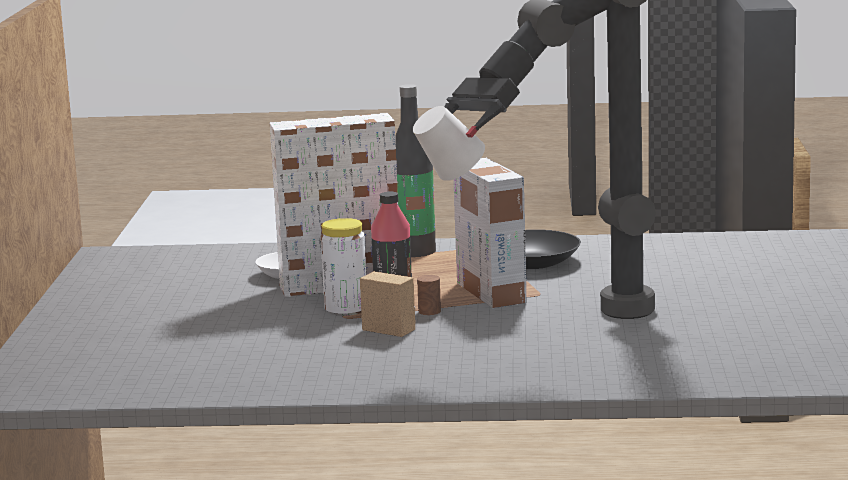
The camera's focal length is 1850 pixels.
Operator: How far would I have to move to get from the cup located at (447,143) to the bottle located at (391,238) in a straight line (metres)? Number only.
Robot: 0.32
Operator: Say how far the spot at (270,227) is from the jar located at (342,265). Give it in metres. Number only.
Robot: 1.52
Operator: Tell me the distance from the viewpoint to the jar located at (342,265). Give it in metres. Number only.
Robot: 2.94
Operator: please estimate depth for the cup located at (447,143)
Give it in metres. Number only.
Robot: 2.72
Operator: Tell me which of the spot at (258,157) and the spot at (744,249) is more distant from the lens.
Robot: spot at (258,157)
Operator: does the camera sit more than 1.2 m from the bottle located at (391,238)
(yes/no)
Robot: yes
